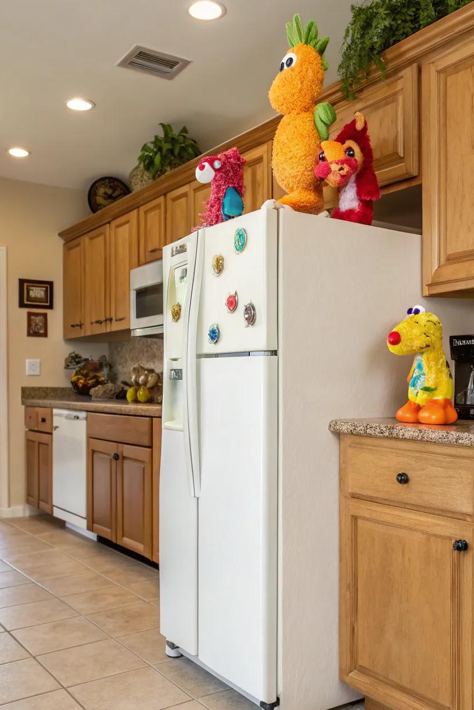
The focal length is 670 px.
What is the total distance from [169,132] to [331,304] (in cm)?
224

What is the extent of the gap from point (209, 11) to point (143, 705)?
2561 mm

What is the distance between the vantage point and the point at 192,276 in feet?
7.50

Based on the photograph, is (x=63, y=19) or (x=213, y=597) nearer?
(x=213, y=597)

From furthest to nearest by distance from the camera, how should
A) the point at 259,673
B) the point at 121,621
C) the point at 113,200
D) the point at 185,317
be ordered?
the point at 113,200, the point at 121,621, the point at 185,317, the point at 259,673

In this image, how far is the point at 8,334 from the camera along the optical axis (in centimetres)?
497

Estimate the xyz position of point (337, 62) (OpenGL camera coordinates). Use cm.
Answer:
(47, 136, -316)

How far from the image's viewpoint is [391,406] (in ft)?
7.42

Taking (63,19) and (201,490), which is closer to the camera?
(201,490)

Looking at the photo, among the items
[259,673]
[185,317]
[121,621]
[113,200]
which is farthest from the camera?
[113,200]

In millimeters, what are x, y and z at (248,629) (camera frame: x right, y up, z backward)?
(34, -819, -1996)

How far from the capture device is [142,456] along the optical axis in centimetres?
346

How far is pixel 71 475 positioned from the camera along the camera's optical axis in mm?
4268

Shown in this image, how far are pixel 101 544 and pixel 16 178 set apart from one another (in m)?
2.74

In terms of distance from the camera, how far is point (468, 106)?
212 cm

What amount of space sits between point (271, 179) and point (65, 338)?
8.71 feet

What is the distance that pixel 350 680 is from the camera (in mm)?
2003

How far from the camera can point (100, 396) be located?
472cm

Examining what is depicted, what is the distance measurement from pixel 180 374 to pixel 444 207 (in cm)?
106

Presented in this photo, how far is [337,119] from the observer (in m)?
2.64

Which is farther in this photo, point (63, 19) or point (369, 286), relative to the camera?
point (63, 19)

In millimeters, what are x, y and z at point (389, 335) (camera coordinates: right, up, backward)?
(459, 59, -2032)

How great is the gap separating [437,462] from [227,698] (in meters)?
1.06
